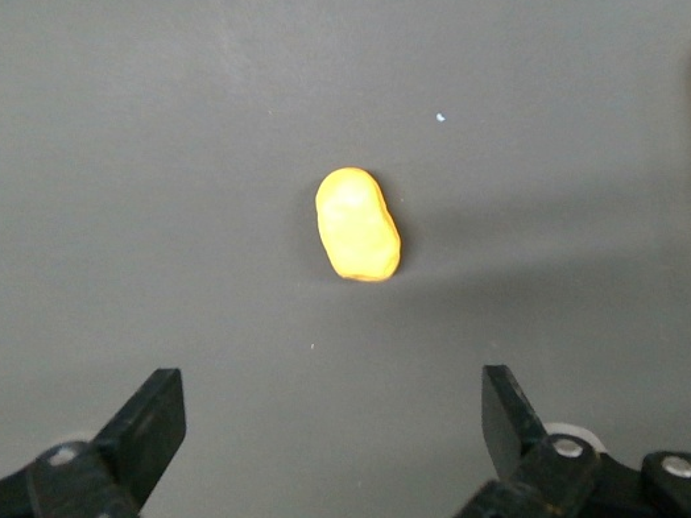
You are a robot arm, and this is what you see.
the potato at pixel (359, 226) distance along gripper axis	22.3 cm
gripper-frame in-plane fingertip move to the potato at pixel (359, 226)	0.4 cm right, 2.9 cm up
